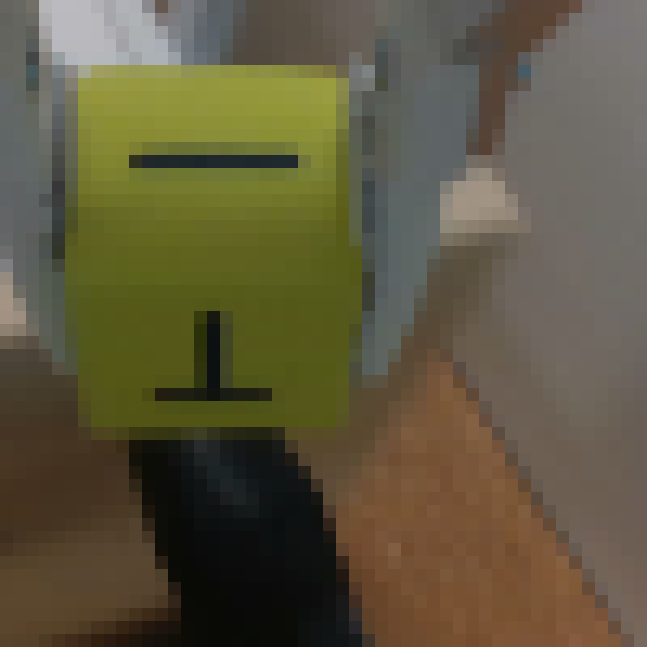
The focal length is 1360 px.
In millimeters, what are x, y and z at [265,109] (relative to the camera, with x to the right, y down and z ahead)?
(-8, -29, 182)

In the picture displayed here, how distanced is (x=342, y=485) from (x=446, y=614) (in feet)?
0.270

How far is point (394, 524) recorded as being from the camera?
0.442 m

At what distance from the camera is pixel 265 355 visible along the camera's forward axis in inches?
7.47

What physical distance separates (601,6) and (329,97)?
0.218 meters

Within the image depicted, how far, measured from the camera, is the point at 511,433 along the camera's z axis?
0.466 meters

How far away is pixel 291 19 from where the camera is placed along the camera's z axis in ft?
1.772

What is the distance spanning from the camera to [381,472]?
1.492 feet

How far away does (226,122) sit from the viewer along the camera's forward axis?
181mm

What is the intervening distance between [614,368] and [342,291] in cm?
24.5

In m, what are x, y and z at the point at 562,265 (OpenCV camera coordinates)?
(0.073, -0.018, 0.419)

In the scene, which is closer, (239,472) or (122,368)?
(122,368)

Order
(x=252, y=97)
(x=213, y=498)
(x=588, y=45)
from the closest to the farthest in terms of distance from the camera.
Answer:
(x=252, y=97) → (x=213, y=498) → (x=588, y=45)

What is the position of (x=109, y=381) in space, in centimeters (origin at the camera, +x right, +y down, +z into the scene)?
(-3.0, 0.8, 19.2)

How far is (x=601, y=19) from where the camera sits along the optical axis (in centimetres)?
37.9

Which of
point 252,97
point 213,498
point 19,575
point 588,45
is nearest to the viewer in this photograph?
point 252,97

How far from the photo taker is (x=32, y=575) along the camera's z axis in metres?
0.324

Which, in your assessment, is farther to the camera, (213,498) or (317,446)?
(317,446)

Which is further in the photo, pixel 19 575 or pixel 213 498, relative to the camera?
pixel 19 575

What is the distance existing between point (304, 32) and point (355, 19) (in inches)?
1.71

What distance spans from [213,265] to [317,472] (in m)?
0.178

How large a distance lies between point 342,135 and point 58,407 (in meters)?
0.106

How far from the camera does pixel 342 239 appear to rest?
0.585 feet
